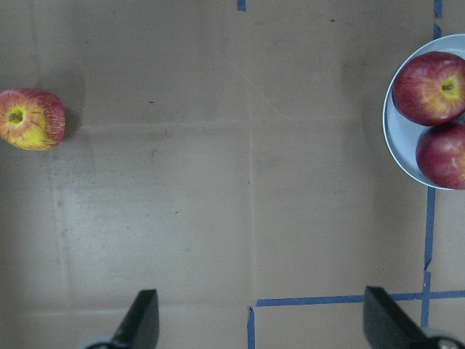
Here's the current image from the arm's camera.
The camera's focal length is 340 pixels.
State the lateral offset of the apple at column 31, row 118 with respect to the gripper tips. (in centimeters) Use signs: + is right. -22.5
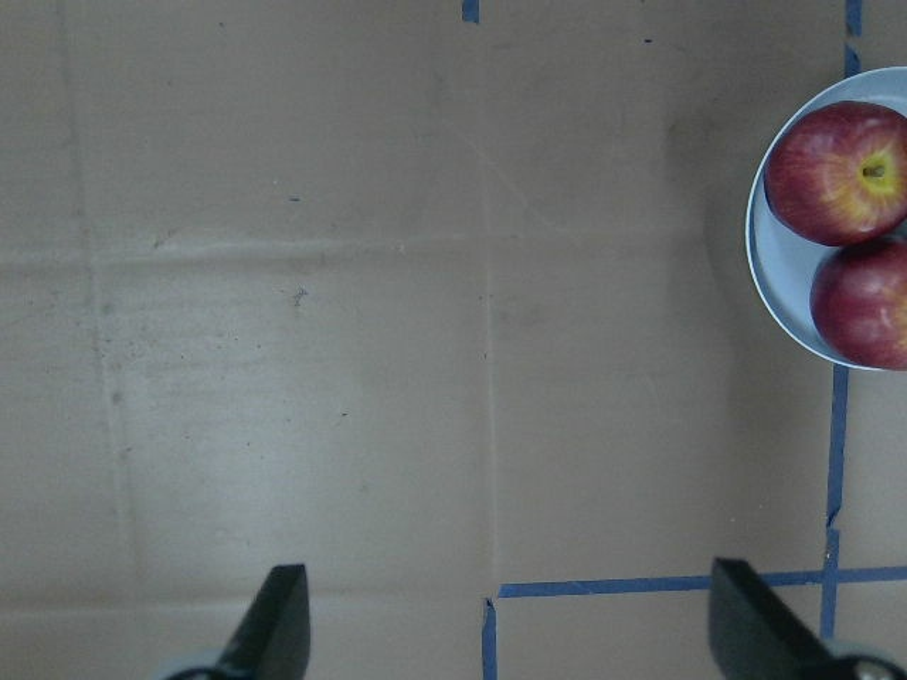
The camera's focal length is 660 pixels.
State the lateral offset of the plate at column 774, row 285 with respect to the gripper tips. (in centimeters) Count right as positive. 18.7
